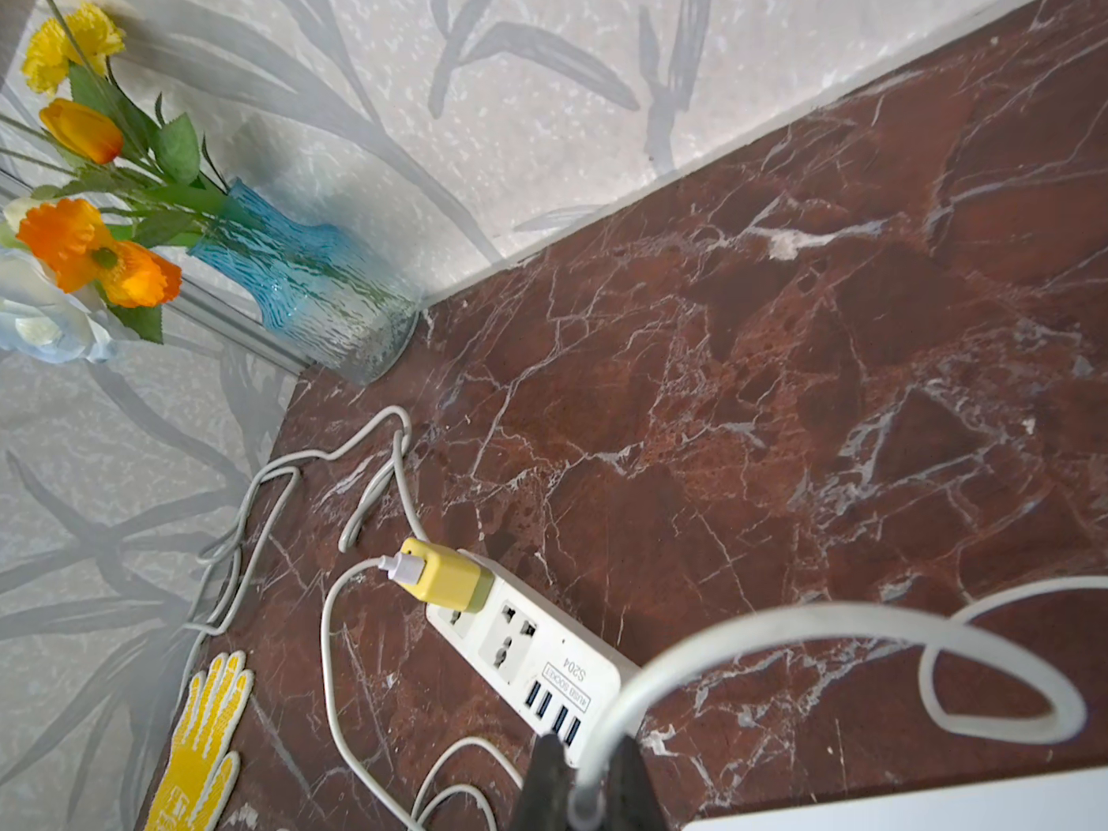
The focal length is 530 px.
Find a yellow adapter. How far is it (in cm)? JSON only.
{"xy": [434, 572], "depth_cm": 29.8}
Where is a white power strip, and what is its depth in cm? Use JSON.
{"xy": [550, 667], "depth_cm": 28.1}
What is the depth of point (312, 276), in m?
0.520
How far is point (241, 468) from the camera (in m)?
0.717
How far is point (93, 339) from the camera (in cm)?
34.0
